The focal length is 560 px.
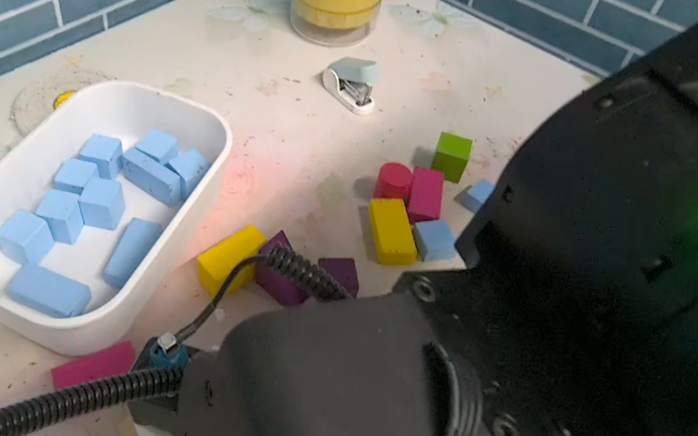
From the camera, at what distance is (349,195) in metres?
0.537

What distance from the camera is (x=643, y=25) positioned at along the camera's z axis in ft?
2.538

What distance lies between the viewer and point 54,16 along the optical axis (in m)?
0.627

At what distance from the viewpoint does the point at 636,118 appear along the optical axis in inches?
5.40

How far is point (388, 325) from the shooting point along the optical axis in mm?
138

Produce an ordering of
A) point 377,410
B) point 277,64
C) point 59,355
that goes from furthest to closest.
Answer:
point 277,64
point 59,355
point 377,410

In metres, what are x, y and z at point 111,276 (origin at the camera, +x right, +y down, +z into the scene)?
(-0.192, 0.045, 0.422)

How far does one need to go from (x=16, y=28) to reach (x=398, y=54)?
0.454m

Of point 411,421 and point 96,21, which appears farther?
point 96,21

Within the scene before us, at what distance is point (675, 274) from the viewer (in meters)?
0.126

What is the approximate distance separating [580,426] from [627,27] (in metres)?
0.750

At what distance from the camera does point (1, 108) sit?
53.2cm

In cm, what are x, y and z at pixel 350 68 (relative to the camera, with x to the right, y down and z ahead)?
(-0.6, -14.8, 61.4)

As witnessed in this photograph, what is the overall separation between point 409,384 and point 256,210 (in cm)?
39.2

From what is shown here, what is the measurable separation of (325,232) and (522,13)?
0.509 metres

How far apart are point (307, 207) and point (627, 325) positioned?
399 millimetres

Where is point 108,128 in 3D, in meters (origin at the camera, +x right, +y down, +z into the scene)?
(-0.235, -0.080, 0.508)

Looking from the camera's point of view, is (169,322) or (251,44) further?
(251,44)

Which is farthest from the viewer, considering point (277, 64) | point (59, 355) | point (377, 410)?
point (277, 64)

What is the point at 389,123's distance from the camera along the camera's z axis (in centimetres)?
61.5

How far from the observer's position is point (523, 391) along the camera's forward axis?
0.139 meters

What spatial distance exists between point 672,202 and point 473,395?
0.053 metres

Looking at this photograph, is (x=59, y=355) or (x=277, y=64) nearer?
(x=59, y=355)
